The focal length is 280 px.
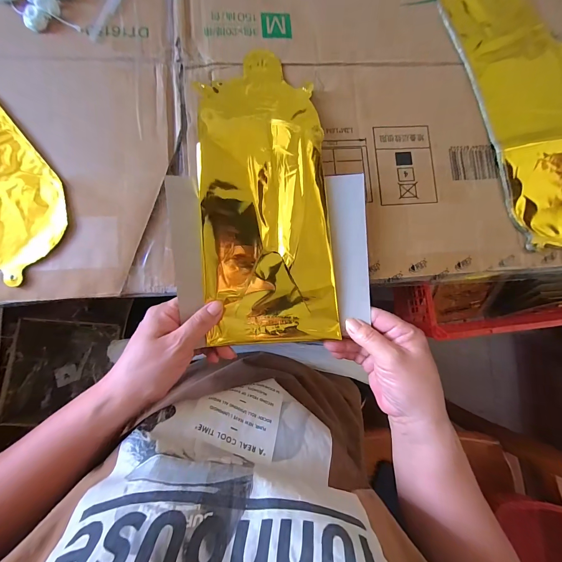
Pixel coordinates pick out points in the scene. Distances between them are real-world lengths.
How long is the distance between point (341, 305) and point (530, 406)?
195.8cm

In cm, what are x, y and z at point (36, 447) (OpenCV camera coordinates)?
(-19.3, 13.1, 22.1)

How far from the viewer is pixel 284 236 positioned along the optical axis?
0.27 m

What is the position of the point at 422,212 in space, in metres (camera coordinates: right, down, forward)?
(0.155, -0.075, 0.308)

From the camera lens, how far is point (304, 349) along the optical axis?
1.465ft

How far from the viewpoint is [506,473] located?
0.66 m

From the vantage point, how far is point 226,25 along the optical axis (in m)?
0.32

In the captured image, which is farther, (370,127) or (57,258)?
(370,127)

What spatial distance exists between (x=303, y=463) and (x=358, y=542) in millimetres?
99

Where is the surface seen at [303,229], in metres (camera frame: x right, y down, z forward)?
(0.022, -0.051, 0.277)

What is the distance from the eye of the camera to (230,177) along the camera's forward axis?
0.867ft

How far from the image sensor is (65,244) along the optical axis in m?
0.27

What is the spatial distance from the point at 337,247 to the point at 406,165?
0.13 meters

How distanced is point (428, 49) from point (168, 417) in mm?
488

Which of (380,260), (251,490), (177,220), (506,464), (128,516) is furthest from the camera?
(506,464)

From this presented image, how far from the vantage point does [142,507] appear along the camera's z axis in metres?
0.17

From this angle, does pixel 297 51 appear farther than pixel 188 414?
Yes

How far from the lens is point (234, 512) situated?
18.0cm

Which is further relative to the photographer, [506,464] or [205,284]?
[506,464]

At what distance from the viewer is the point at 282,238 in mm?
274

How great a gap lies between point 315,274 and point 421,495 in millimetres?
224

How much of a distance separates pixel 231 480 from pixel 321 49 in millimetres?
426

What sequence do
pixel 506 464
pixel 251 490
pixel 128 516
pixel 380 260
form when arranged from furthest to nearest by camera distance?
pixel 506 464, pixel 380 260, pixel 251 490, pixel 128 516
